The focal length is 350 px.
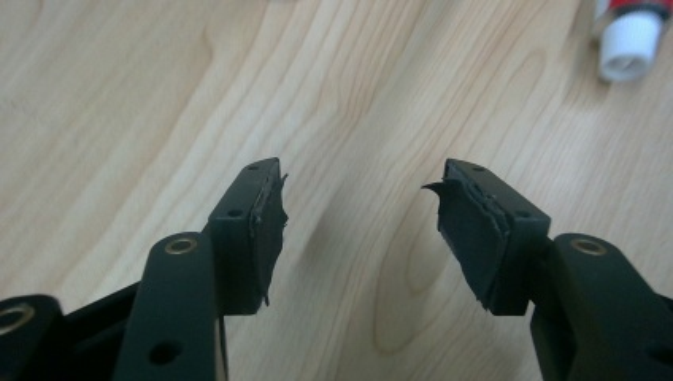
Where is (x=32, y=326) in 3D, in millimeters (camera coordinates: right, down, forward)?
(-49, 22, 55)

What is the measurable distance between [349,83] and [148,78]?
8.9cm

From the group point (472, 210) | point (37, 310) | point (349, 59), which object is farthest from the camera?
point (349, 59)

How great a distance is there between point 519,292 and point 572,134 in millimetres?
77

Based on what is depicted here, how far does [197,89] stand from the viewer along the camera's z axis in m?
0.146

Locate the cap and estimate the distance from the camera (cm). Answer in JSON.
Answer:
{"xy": [630, 42], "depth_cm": 11.0}

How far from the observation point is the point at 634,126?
12.1 centimetres

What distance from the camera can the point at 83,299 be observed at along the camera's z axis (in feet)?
0.417

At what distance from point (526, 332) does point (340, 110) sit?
0.100 metres

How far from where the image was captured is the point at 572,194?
4.62 inches

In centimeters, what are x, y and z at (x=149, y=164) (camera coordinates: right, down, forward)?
(-7.6, -1.1, 13.9)

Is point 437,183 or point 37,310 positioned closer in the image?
point 37,310

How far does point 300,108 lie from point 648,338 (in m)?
0.119

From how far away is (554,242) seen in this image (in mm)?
71

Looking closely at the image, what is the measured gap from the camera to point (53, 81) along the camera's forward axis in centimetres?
15.6

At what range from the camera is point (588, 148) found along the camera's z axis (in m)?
0.121

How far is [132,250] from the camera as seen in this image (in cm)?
13.0

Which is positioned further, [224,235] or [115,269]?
[115,269]
